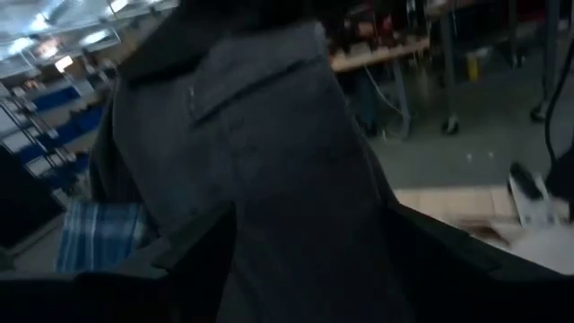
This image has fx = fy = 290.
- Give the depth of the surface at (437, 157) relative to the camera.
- 212.4 centimeters from the camera.
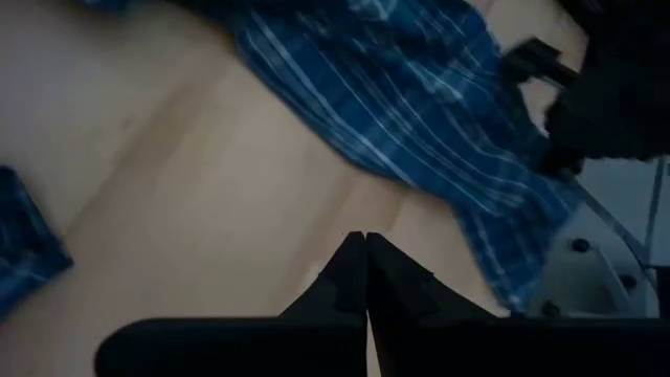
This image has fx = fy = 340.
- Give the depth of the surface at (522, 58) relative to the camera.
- 29.1 centimeters from the camera.
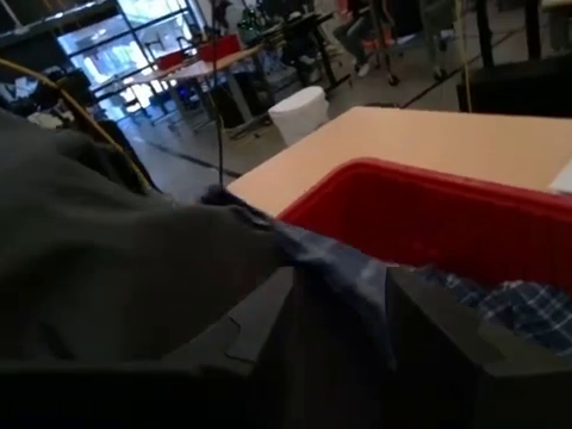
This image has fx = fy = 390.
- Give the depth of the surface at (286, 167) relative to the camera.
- 123.8 centimeters from the camera.
